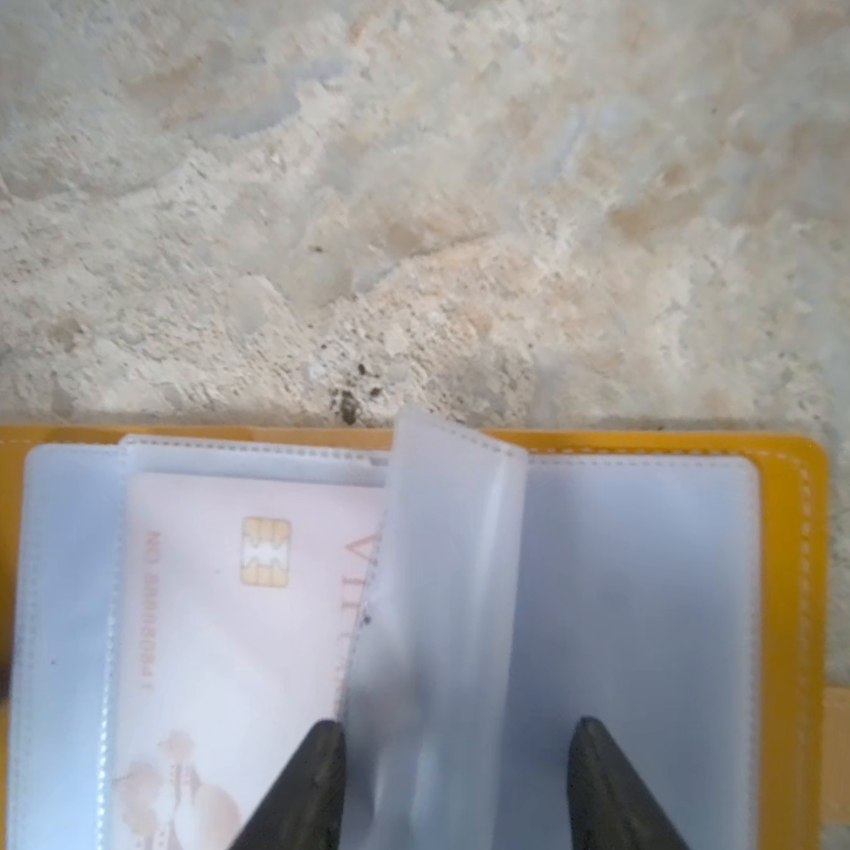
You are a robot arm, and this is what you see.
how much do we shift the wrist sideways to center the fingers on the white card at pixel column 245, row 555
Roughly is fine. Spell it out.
left: four centimetres
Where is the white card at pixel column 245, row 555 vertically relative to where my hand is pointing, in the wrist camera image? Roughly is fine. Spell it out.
up: two centimetres
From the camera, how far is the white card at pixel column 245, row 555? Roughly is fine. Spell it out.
ten centimetres
